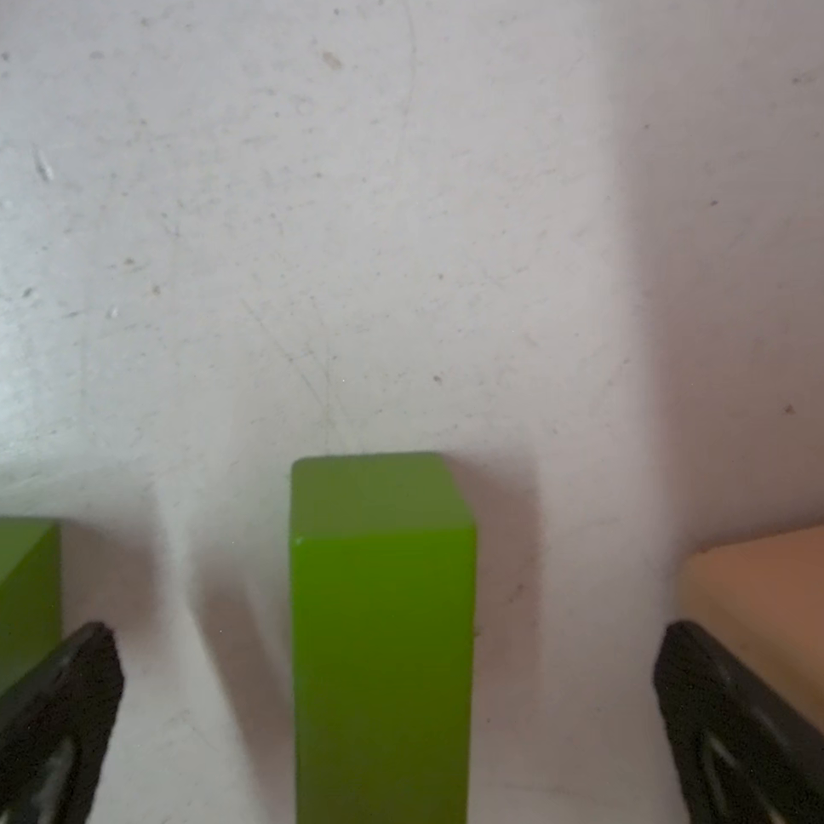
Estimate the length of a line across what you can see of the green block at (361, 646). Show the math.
True size ≈ 3.0 cm
Edge pixels: (292, 646), (473, 646)
Size in pixels = 473 − 292 = 181 px
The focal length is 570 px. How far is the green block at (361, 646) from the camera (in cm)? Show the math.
Distance from the camera = focal length × true size / size in pixels = 570 × 3.0 / 181 = 9.4 cm
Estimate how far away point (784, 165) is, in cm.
12.1
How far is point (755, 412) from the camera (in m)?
0.129
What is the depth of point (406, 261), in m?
0.112
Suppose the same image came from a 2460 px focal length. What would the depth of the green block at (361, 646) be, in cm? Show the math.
Distance from the camera = focal length × true size / size in pixels = 2460 × 3.0 / 181 = 40.8 cm
